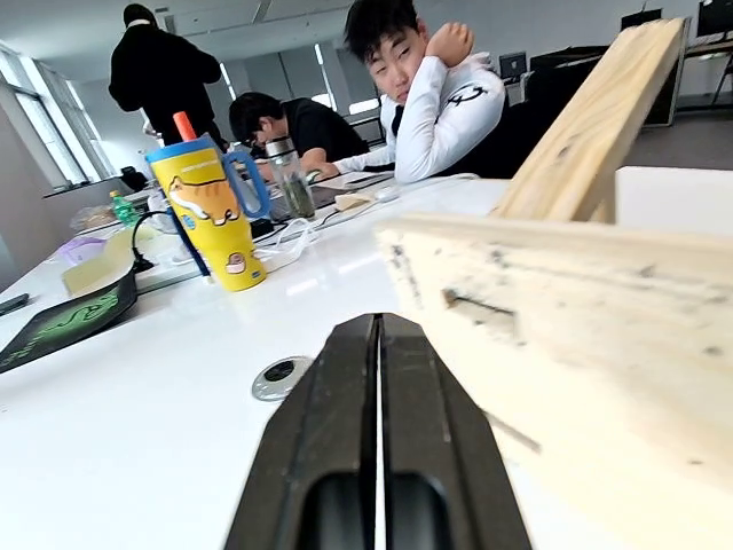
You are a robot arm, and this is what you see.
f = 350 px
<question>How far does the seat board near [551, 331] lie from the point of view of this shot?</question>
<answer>About 9.5 cm</answer>
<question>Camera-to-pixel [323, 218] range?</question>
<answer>About 79.7 cm</answer>
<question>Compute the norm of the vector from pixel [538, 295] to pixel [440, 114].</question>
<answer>About 93.7 cm</answer>
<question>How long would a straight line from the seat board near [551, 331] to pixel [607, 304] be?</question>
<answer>About 1.8 cm</answer>
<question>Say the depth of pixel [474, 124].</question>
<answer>About 86.1 cm</answer>
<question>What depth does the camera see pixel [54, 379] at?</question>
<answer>About 41.6 cm</answer>
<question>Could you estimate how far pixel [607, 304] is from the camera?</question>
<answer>About 7.9 cm</answer>
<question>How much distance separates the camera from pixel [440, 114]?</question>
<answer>About 89.0 cm</answer>
